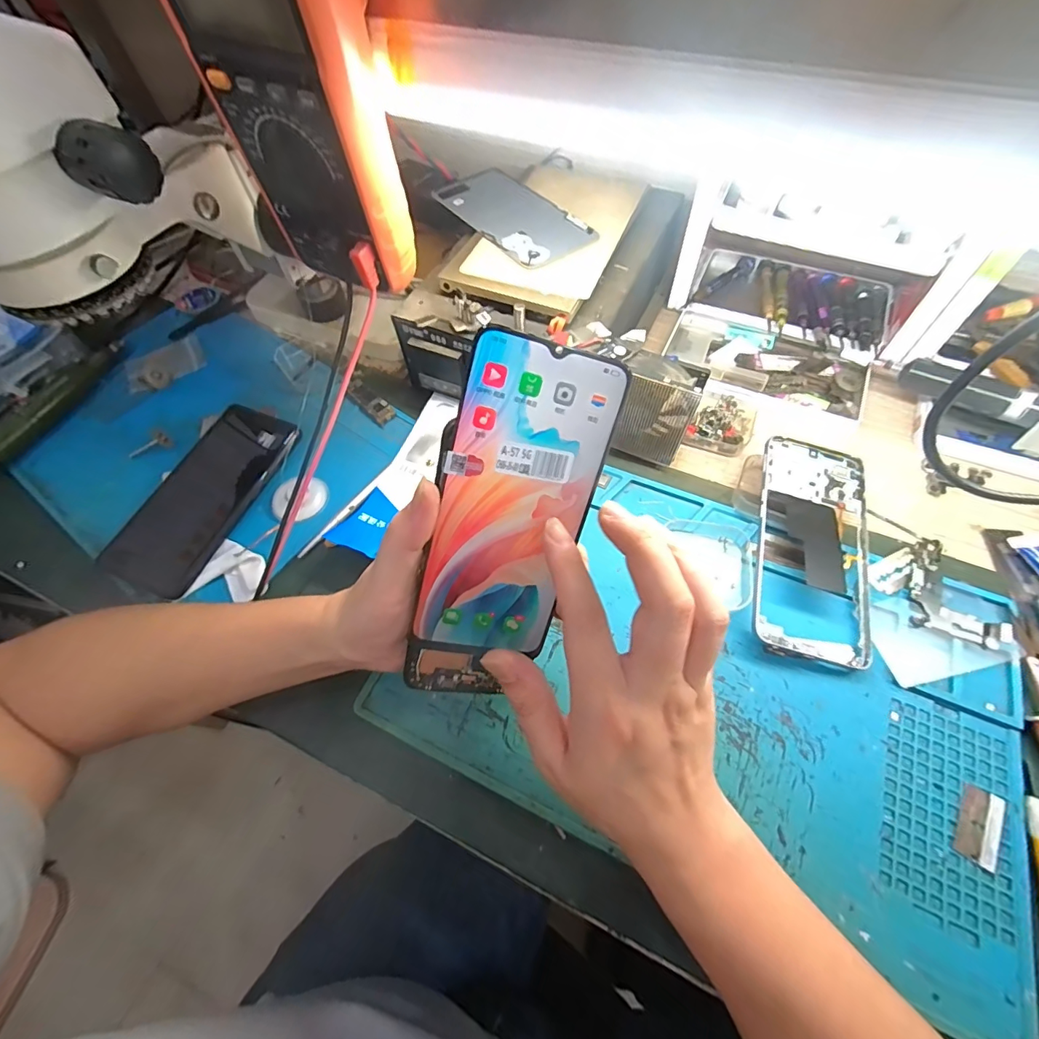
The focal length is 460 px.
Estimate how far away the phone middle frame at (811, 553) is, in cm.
33.0
